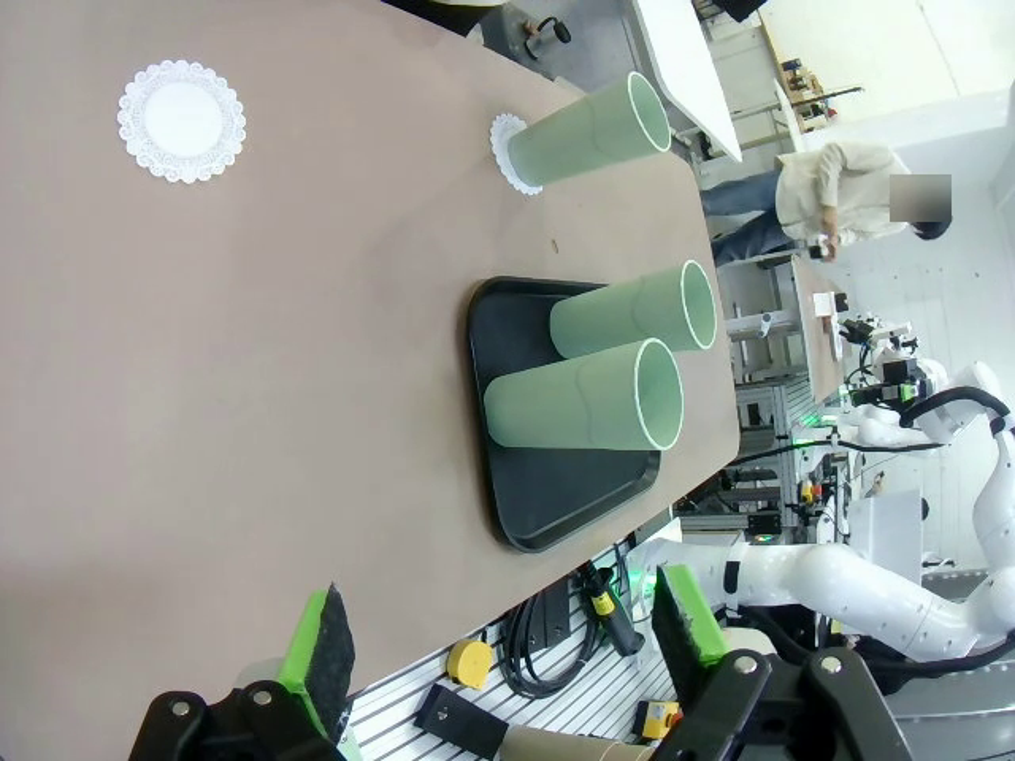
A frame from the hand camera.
Query: How long is the pale mint-green plastic tumbler at <614, 397> from one end to the other? [centimeters] Just the number.
Result: 16.9
Query: What's the actual width across the pale mint-green plastic tumbler at <614, 397>? [centimeters] Just the number.
Result: 7.1
Query: At what distance from the camera does the lacy white coaster at <181, 119> appear? [centimeters] Just the number.
Result: 31.3
Query: Range to the tray? [centimeters] Just the number.
Result: 56.9
